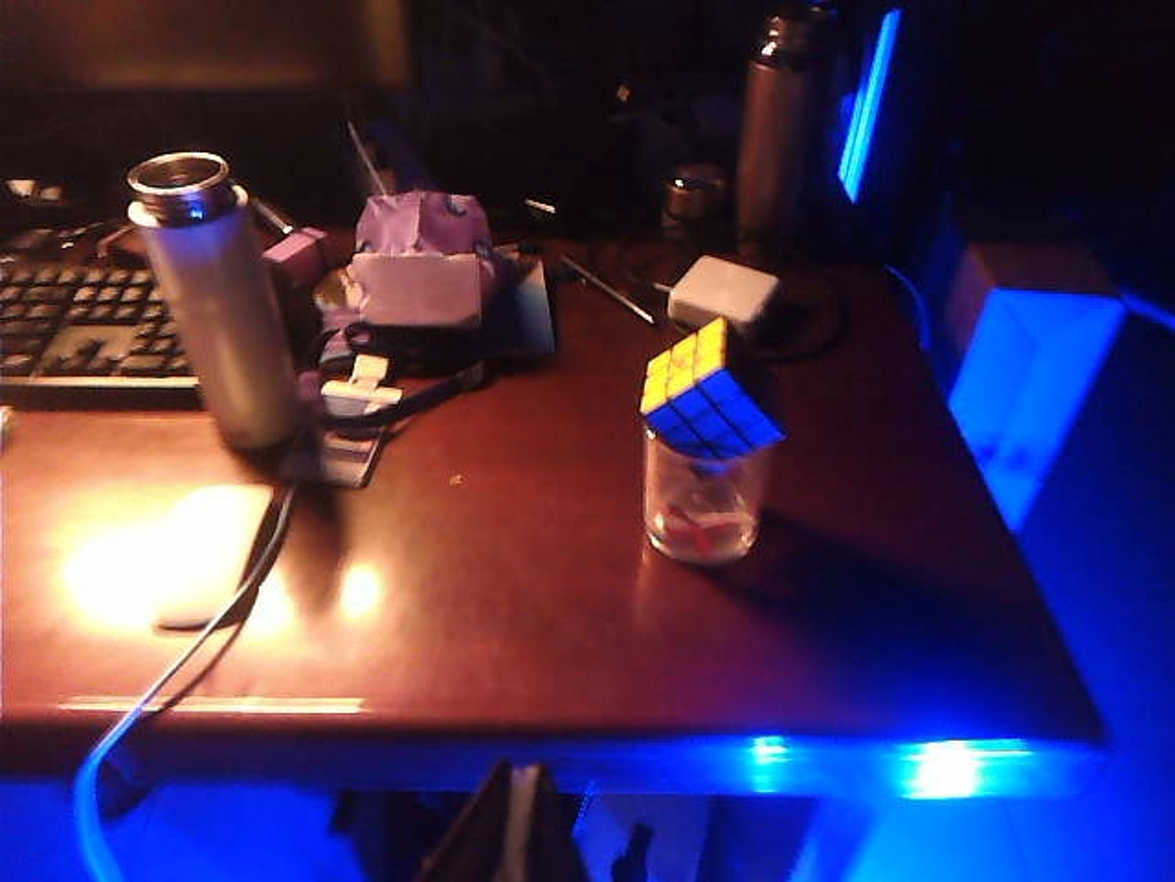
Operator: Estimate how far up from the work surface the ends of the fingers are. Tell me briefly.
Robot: The drop is 0.326 meters.
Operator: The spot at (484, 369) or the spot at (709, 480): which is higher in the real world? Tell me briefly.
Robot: It's the spot at (709, 480).
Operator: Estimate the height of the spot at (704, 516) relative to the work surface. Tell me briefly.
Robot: Its height is 0.049 meters.
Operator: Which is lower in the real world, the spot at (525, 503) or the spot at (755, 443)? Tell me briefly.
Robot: It's the spot at (525, 503).
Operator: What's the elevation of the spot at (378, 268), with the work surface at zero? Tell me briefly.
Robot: Its height is 0.075 meters.
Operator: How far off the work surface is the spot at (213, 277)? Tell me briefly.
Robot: Its height is 0.139 meters.
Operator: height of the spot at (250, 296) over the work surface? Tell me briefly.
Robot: It's 0.118 meters up.
